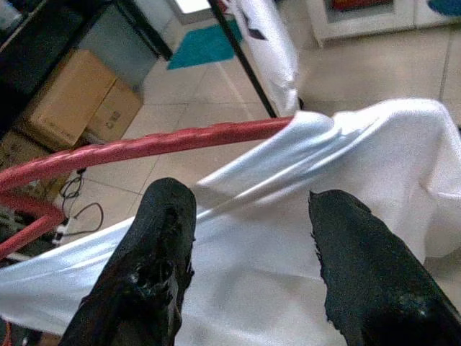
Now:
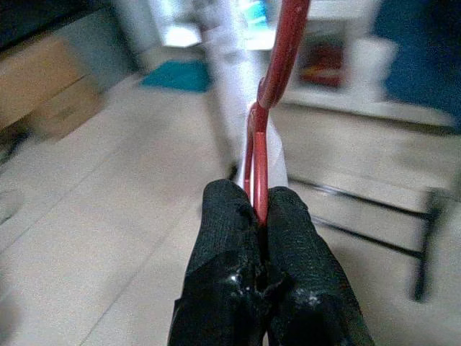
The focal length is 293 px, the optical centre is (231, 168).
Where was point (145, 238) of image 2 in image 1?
hidden
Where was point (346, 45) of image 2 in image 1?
out of view
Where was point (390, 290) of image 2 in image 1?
out of view
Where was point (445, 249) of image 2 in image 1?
out of view
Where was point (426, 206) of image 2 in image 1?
out of view
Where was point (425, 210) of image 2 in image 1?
out of view
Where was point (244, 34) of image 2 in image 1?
out of view
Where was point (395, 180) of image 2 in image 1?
out of view
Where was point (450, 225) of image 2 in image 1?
out of view
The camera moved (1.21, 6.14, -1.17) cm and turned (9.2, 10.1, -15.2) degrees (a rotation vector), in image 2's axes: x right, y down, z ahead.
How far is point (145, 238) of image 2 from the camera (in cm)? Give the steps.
Same point in image 1: hidden, so can't triangulate
Estimated depth: about 98.4 cm
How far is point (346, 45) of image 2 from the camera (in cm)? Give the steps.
Same point in image 1: out of view, so can't triangulate
Estimated depth: about 105.3 cm
